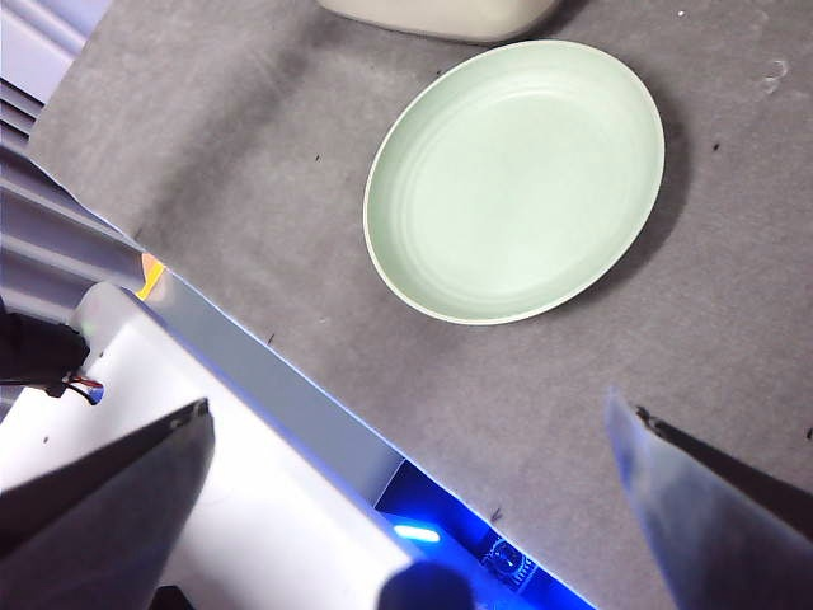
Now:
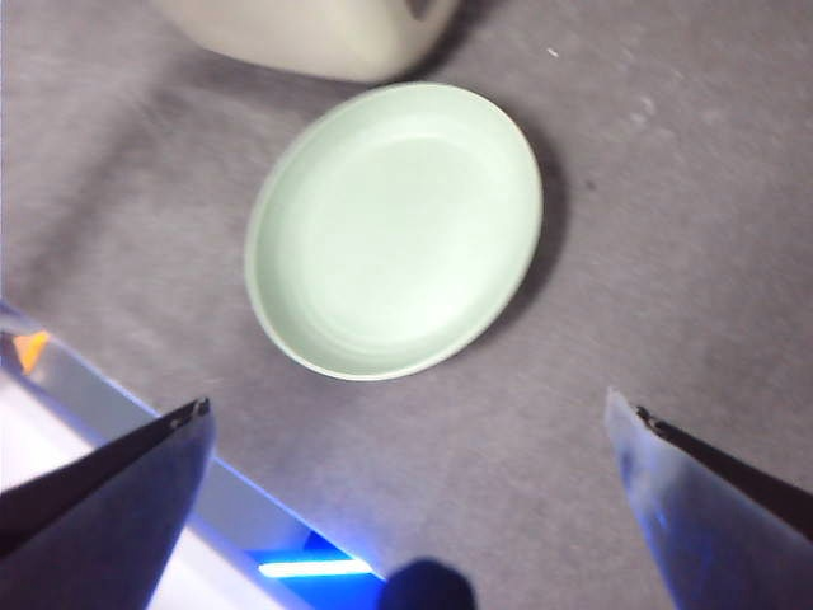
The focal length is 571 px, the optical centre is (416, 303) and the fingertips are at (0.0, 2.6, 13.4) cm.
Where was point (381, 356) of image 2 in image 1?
[484, 305]
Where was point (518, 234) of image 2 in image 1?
[636, 193]
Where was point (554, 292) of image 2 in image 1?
[671, 251]
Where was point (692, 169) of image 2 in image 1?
out of view
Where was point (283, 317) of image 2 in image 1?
[393, 263]
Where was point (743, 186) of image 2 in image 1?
out of view
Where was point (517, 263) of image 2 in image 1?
[632, 223]
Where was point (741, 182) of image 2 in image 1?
out of view
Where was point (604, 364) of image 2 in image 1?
[720, 326]
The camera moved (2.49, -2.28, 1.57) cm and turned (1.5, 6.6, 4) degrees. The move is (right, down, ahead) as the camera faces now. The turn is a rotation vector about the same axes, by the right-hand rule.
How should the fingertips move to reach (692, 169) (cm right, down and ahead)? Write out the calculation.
Same point in image 1: out of view, so can't triangulate
Estimated depth ~ 31.4 cm
Right of the camera = (x - centre x) * depth / focal length = (692 - 416) * 31.4 / 571 = 15.2 cm
Down from the camera = (y - centre y) * depth / focal length = (169 - 303) * 31.4 / 571 = -7.4 cm
Offset = (right, down, depth) - fingertips = (15.2, -7.4, 31.4) - (0.0, 2.6, 13.4) = (15.2, -10.0, 18.0) cm
Between the fingers? no
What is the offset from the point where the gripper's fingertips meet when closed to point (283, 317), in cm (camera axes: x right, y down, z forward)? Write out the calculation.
Same point in image 1: (393, 263)
Lens distortion: small
Without the rotation = (393, 263) rotated by (-1.5, -6.6, -4) degrees = (324, 282)
Parallax in x = 324 - 283 = 41 px
Pixels from centre = 324 - 416 = -92 px
Depth = (focal length * move right - pixels from centre * move ahead) / parallax = (571 * 2.49 - (-92) * 1.57) / 41 = (1421.79 - (-144.44)) / 41 = 1566.23 / 41 = 38.2 cm
Right of the camera = (x - centre x) * depth / focal length = (283 - 416) * 38.2 / 571 = -8.9 cm
Down from the camera = (y - centre y) * depth / focal length = (317 - 303) * 38.2 / 571 = 0.9 cm
Offset = (right, down, depth) - fingertips = (-8.9, 0.9, 38.2) - (0.0, 2.6, 13.4) = (-8.9, -1.7, 24.8) cm
Between the fingers? no
